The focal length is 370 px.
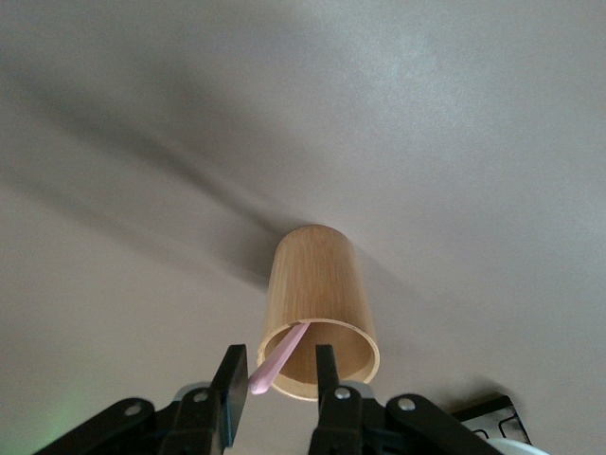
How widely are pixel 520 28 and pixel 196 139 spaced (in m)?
0.255

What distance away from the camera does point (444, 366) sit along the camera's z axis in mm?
416

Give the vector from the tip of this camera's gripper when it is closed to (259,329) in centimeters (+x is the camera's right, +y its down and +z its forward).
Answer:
(-3.8, 4.8, 23.0)

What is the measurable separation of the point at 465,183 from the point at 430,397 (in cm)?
27.6

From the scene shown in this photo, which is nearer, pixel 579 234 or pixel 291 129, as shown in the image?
pixel 291 129

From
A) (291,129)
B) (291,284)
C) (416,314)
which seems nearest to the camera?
(291,284)

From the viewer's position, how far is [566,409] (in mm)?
448

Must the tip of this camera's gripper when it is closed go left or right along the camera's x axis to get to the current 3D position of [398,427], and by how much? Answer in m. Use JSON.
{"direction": "right", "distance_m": 0.037}

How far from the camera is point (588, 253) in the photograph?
34.4 cm

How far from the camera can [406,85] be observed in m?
0.277

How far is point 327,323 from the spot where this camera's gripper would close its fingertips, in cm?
15.4

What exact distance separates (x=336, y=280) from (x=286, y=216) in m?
0.089

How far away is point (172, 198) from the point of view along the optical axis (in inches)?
12.74

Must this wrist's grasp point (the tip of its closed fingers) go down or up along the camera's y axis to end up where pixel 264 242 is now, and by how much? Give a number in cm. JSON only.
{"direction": "up", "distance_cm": 4.7}

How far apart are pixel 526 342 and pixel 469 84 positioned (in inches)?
11.38

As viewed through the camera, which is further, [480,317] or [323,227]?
[480,317]

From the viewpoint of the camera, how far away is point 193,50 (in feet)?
0.878

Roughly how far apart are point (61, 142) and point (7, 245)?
131mm

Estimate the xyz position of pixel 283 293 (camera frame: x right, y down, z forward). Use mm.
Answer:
(-15, 46, 261)

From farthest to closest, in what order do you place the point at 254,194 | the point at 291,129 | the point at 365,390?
the point at 254,194, the point at 291,129, the point at 365,390

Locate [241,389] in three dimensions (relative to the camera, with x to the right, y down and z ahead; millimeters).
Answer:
(-26, 67, 152)

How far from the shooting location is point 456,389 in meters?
0.434

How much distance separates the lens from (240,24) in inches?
10.21

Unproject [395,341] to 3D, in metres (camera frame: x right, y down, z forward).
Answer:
(0.098, 0.123, 0.399)

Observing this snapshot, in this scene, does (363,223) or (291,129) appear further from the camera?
(363,223)

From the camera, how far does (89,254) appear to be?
1.156 ft

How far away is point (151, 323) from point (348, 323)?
25.7cm
